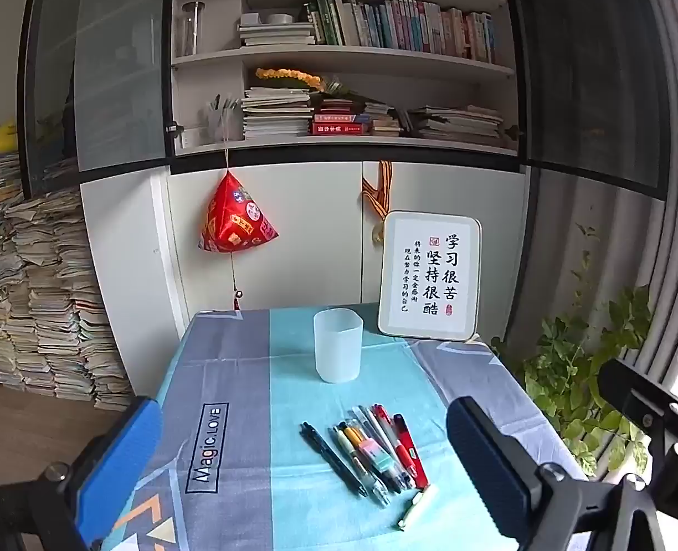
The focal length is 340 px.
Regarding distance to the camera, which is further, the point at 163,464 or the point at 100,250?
the point at 100,250

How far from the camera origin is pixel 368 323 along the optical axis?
0.69m

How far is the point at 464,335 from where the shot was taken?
2.027 feet

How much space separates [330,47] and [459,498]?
990 mm

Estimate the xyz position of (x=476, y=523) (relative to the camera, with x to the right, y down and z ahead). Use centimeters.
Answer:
(15.6, 26.0, 27.2)

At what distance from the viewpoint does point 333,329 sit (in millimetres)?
538

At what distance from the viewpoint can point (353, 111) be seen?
3.243ft

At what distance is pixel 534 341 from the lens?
3.294 feet

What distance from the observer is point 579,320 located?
654mm

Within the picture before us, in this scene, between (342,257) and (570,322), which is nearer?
(570,322)

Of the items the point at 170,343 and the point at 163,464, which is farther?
the point at 170,343

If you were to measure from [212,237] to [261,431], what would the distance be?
0.47 m

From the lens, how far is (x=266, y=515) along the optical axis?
28.7 centimetres

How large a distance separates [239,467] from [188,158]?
772 millimetres

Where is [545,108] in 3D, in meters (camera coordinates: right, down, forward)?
(0.637, -0.516, 0.804)

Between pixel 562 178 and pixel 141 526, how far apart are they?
1.22m

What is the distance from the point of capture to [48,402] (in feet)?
3.23

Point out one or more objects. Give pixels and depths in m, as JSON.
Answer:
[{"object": "pale green highlighter", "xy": [415, 506], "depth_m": 0.295}, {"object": "frosted plastic cup", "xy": [339, 346], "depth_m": 0.489}, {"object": "framed calligraphy board", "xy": [429, 276], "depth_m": 0.637}]
